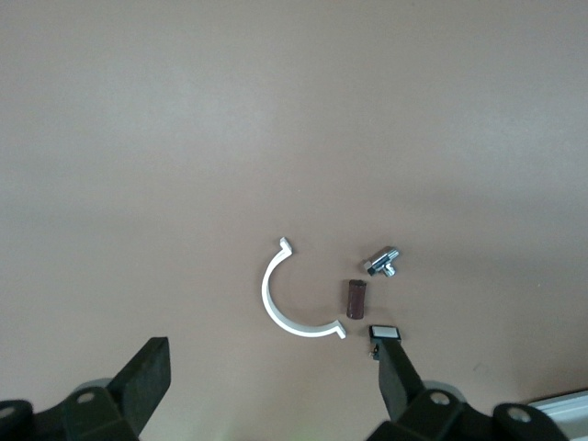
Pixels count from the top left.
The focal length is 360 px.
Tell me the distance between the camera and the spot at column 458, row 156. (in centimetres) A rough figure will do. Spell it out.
Fifty-five centimetres
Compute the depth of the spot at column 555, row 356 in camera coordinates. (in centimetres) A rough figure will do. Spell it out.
Sixty-one centimetres
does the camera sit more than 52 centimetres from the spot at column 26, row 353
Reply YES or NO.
YES
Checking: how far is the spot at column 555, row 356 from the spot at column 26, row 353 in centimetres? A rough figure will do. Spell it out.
Ninety-seven centimetres
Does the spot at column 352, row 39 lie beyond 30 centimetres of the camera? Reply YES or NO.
YES
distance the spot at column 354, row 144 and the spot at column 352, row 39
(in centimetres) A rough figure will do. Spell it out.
Fifteen centimetres
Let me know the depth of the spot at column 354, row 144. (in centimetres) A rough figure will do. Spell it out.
Fifty-six centimetres
